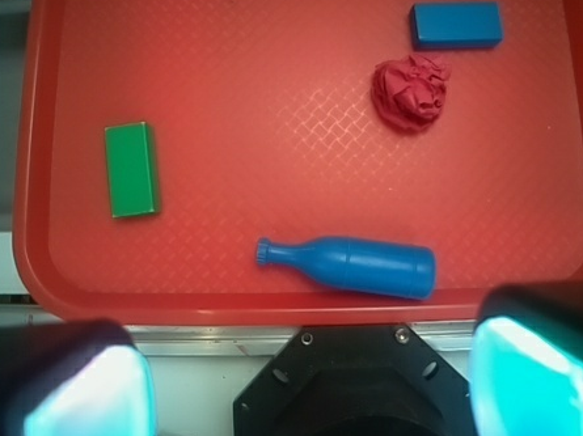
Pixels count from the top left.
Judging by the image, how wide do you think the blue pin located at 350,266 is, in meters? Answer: 0.033m
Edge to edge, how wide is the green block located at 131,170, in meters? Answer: 0.036m
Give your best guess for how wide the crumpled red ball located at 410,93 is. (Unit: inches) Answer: 2.1in
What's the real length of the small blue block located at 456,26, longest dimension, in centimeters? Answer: 6.7cm
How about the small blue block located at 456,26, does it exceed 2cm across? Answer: Yes
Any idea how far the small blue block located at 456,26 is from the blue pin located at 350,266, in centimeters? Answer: 19.1cm
